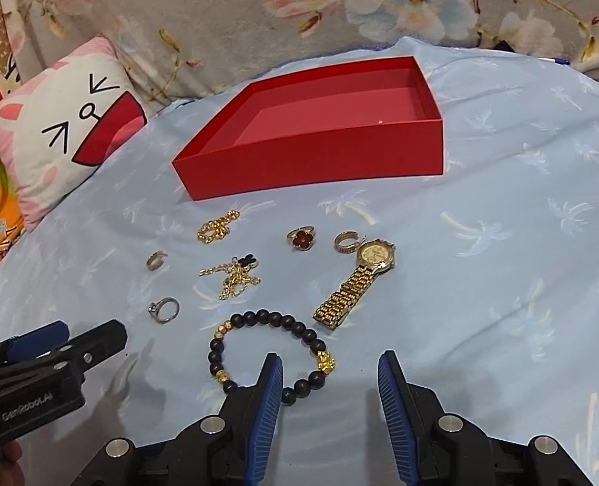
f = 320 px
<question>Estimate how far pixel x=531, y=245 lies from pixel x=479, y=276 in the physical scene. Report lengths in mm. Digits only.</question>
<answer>48</answer>
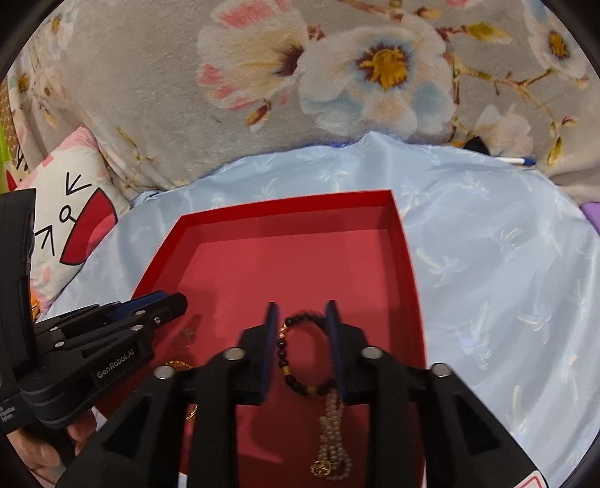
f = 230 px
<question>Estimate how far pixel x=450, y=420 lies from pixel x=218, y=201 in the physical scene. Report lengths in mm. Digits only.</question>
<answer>342</answer>
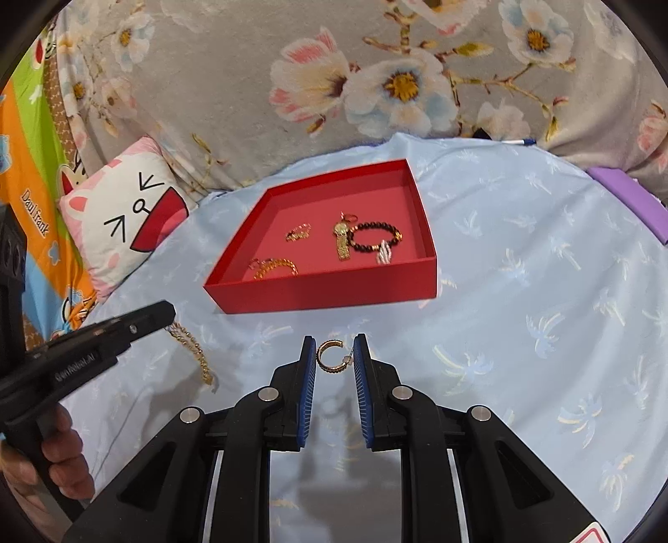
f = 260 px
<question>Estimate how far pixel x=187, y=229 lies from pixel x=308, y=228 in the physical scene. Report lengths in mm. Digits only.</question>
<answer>328</answer>
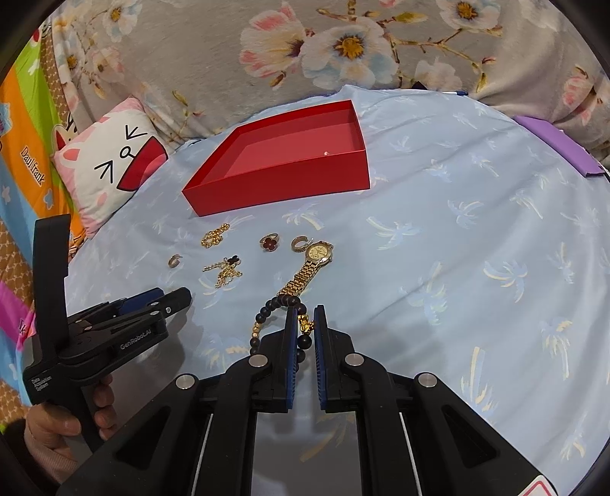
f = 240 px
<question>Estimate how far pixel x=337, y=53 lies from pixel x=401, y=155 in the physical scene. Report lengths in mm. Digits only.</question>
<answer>342</answer>
